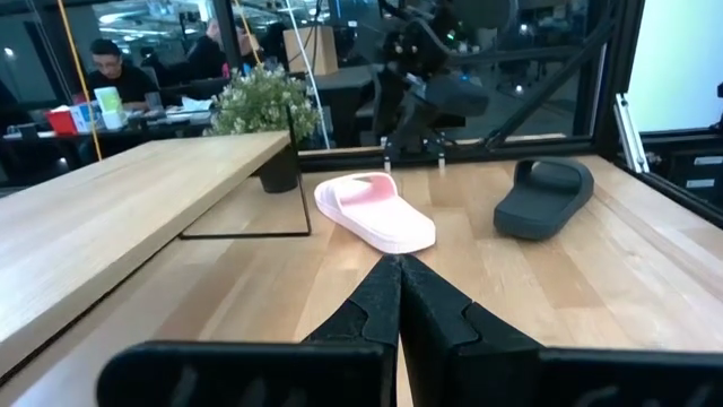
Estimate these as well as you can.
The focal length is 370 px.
Prompt: how far is the point at 613,230 from the point at 182,389 in real life
Response: 529 mm.

Prompt: Am I right that the point at 217,276 is closer to the camera than the point at 182,389, or not? (Y/N)
Response: N.

Prompt: Does the point at 628,363 sit beyond the 20 mm mark from the camera? (Y/N)
Response: Y.

